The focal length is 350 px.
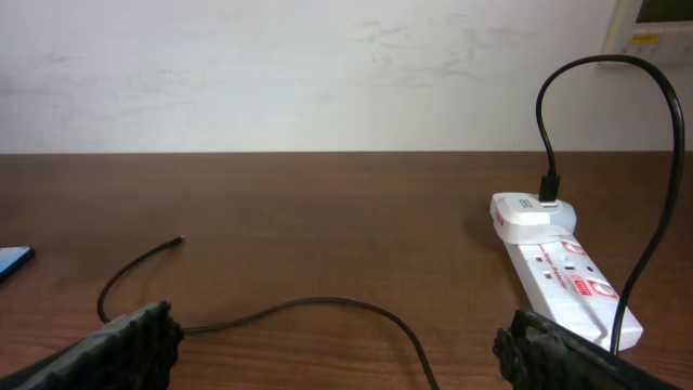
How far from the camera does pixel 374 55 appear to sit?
1.788 feet

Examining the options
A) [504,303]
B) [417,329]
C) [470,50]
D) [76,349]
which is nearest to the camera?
[76,349]

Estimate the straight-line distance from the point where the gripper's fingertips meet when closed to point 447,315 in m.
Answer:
0.239

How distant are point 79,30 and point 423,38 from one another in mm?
549

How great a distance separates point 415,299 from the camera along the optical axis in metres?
0.323

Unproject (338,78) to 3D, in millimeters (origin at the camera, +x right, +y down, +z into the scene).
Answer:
(-8, -186, 567)

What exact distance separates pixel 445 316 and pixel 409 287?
0.144 feet

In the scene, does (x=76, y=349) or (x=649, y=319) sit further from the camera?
(x=649, y=319)

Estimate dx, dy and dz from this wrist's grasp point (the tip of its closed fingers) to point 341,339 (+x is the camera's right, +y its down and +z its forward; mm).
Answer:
(-1, 85, 194)

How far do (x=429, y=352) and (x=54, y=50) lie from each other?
2.382 ft

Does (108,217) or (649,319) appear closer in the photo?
(649,319)

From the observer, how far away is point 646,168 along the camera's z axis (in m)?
0.531

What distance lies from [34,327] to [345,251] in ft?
0.968

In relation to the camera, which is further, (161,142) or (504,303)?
(161,142)

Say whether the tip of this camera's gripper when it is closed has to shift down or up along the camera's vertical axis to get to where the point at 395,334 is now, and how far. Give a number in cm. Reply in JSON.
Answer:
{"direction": "down", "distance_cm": 8.1}

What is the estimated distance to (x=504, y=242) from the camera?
38.6cm

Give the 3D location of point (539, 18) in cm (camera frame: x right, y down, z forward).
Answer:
(28.3, -25.2, 50.2)

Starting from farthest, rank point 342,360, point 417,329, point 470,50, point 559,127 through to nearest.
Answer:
1. point 559,127
2. point 470,50
3. point 417,329
4. point 342,360

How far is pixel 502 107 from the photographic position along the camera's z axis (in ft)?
1.870

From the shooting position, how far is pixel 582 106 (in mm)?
559

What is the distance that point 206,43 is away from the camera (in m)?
0.556

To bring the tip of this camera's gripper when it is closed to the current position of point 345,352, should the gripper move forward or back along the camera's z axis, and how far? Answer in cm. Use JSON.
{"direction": "forward", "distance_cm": 18.3}

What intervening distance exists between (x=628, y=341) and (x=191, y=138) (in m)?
0.656

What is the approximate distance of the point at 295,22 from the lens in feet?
1.740

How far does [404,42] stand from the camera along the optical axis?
20.97 inches

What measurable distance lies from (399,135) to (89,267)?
473mm

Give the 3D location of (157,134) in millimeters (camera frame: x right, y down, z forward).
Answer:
(-341, -109, 641)
